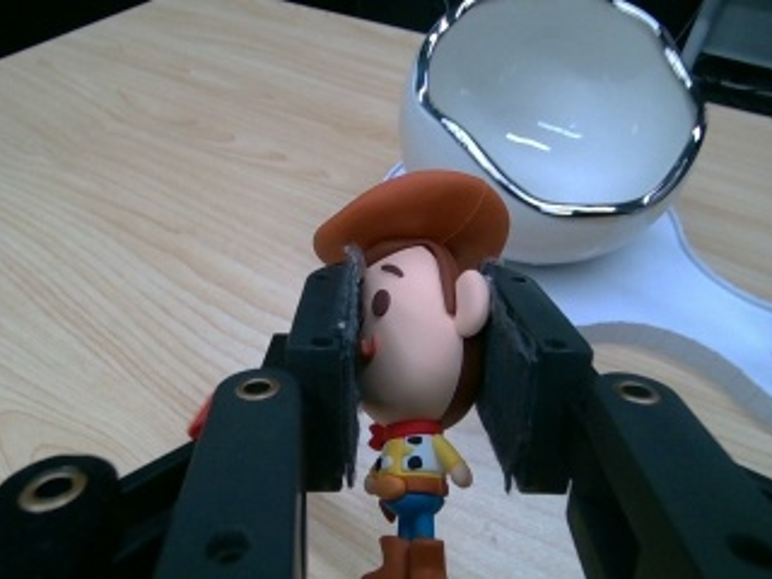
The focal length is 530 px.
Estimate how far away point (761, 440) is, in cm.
21.2
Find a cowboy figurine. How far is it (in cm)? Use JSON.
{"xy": [425, 223], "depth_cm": 10.4}
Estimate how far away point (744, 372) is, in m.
0.22
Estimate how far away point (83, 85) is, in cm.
44.8
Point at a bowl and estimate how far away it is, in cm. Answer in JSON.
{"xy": [553, 107], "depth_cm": 28.4}
